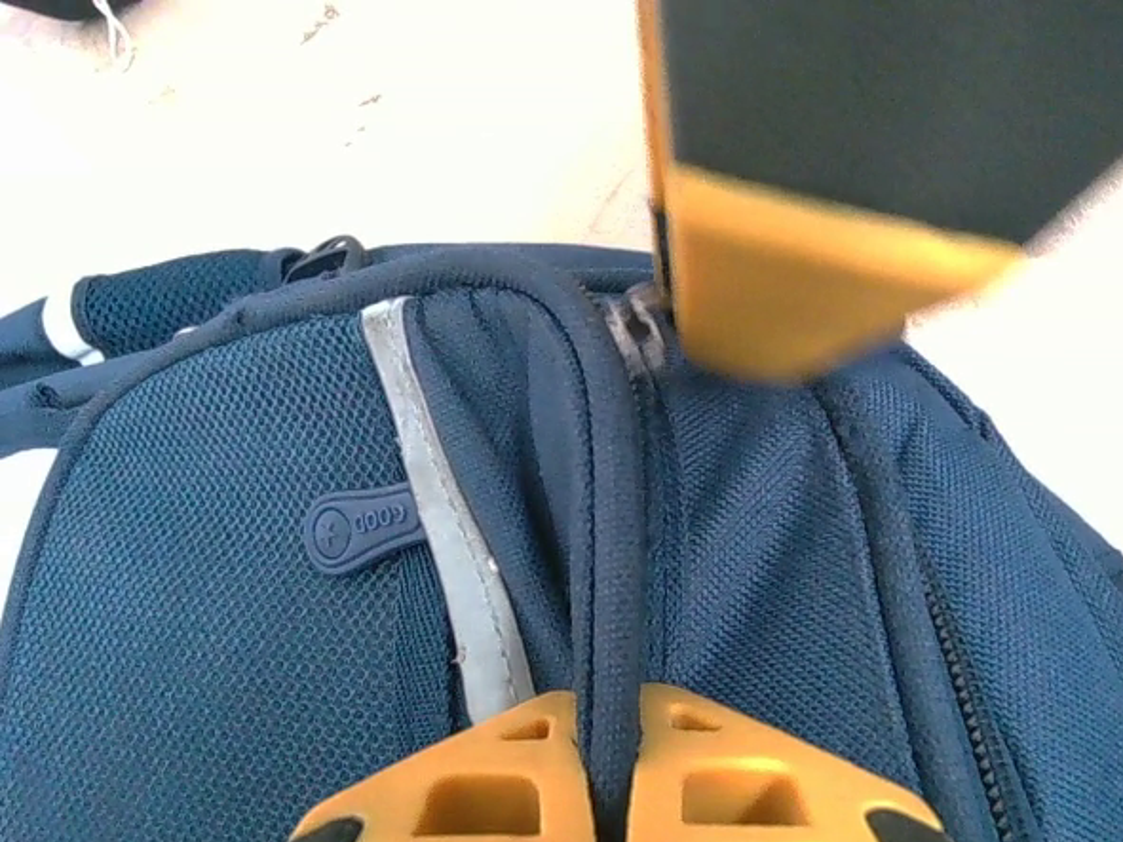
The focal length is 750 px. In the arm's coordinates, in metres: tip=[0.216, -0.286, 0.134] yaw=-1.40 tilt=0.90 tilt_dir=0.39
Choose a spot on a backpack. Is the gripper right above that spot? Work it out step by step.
Backpack: at (228, 628)
Going straight down, the gripper lands at: (738, 757)
Offset right in the image ≈ -0.066 m
Offset up in the image ≈ 0.016 m
Image right, in the arm's axes = (cos(yaw), sin(yaw)) = (cos(-1.40), sin(-1.40)) = (0.170, -0.985)
Image up, in the arm's axes = (-sin(yaw), cos(yaw)) = (0.985, 0.170)
Move = offset right × image right + offset up × image up = -0.066 × (0.170, -0.985) + 0.016 × (0.985, 0.170) = (0.005, 0.068) m
Goal = tip + move = (0.216, -0.286) + (0.005, 0.068) = (0.221, -0.218) m
Length of the move = √(0.005² + 0.068²) = 0.068 m
Lined up (within 0.02 m)? 0.068 ≥ 0.02, so no
